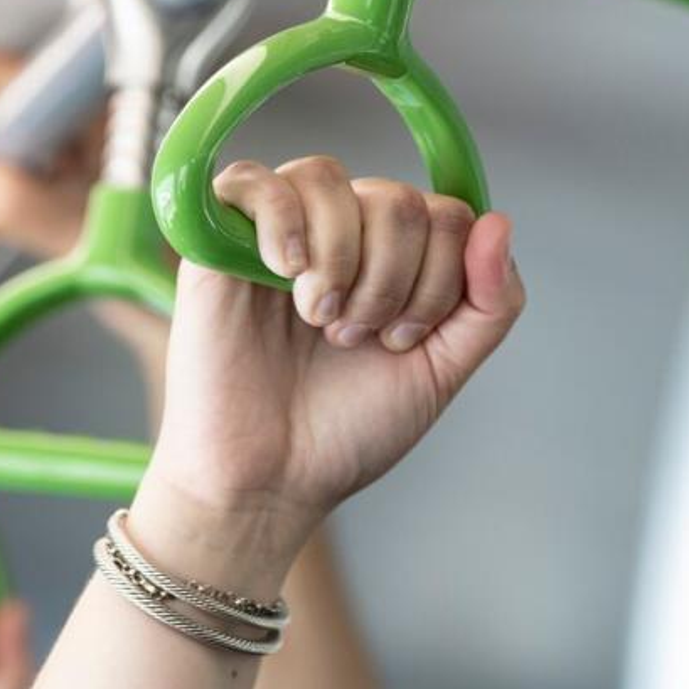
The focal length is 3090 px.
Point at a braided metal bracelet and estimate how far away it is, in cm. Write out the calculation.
Pixel: (167, 614)
Endpoints: (95, 561), (265, 656)
Size in pixels = √((265 - 95)² + (656 - 561)²) = 195 px
Physical size ≈ 6.2 cm
Distance from the camera = focal length × physical size / size in pixels = 3090 × 6.2 / 195 = 98.2 cm
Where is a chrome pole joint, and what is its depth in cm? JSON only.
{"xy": [149, 44], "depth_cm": 115.4}
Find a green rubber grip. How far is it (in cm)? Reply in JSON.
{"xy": [285, 63], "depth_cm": 86.6}
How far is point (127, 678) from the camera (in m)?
0.979
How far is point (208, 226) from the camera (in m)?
0.879
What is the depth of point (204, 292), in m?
0.961
